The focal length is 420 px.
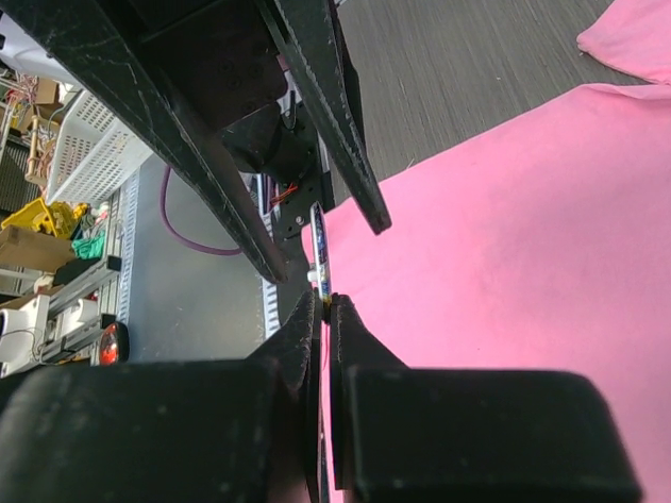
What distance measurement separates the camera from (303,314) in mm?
118

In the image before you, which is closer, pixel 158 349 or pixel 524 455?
pixel 524 455

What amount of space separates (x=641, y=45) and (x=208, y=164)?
0.385 metres

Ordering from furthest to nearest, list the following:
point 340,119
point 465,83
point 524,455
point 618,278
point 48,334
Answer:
1. point 48,334
2. point 465,83
3. point 618,278
4. point 340,119
5. point 524,455

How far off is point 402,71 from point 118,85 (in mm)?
434

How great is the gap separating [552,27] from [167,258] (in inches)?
24.71

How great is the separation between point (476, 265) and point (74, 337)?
2.504ft

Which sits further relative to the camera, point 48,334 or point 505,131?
point 48,334

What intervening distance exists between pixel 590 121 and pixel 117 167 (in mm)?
828

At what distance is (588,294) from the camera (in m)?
0.315

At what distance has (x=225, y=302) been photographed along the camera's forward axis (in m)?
0.580

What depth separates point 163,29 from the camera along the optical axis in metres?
0.136

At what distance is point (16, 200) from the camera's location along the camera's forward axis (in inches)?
135.47

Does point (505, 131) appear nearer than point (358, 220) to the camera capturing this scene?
Yes

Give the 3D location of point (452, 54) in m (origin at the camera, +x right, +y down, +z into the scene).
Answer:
(0.129, -0.217, 0.456)

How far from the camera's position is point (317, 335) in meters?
0.101

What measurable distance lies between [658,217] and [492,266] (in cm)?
12.4

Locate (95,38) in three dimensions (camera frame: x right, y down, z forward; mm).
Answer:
(-67, -59, 114)

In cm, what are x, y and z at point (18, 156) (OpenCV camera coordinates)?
(-270.7, -80.9, 353.4)

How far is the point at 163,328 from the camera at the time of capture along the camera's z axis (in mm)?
659

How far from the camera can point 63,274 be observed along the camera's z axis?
2.450 meters

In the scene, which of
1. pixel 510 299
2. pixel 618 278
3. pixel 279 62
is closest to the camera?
pixel 279 62

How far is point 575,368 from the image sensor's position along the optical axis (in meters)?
0.307
